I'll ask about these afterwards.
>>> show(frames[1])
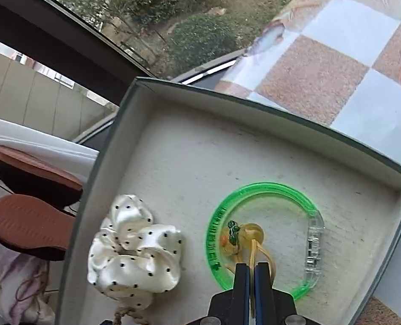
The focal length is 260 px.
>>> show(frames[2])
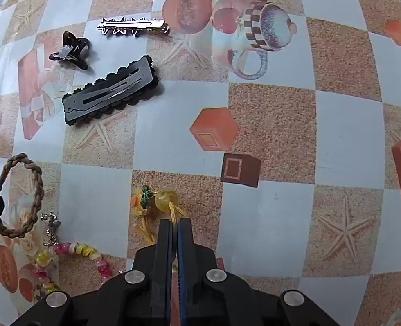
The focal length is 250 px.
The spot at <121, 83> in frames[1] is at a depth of 23 inches.
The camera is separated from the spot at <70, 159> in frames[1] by 24 inches.
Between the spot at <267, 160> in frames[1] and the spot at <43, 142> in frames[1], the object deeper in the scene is the spot at <43, 142> in frames[1].
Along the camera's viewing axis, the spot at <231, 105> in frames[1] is 7 inches out.
